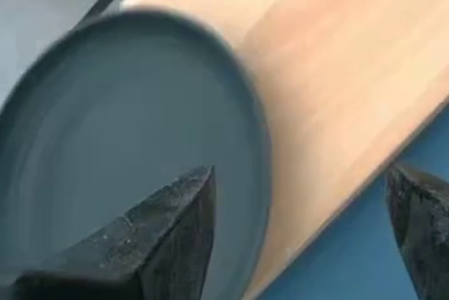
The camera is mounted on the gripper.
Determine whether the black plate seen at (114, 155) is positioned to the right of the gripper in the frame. no
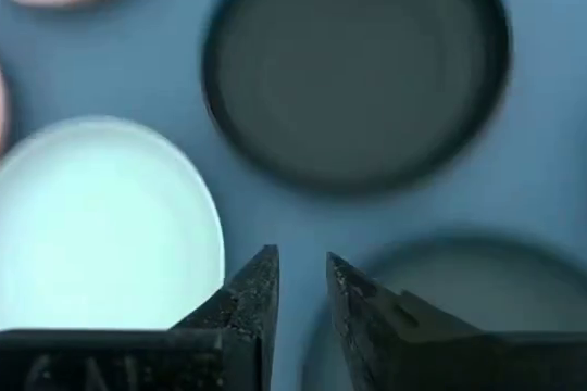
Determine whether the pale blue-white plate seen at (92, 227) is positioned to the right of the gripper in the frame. no
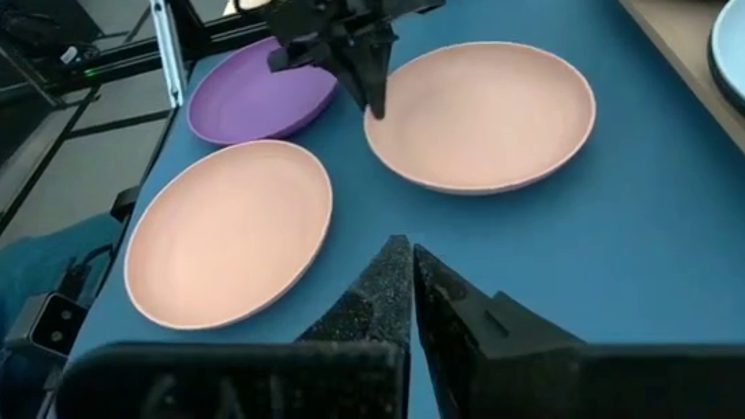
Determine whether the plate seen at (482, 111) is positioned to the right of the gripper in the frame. yes
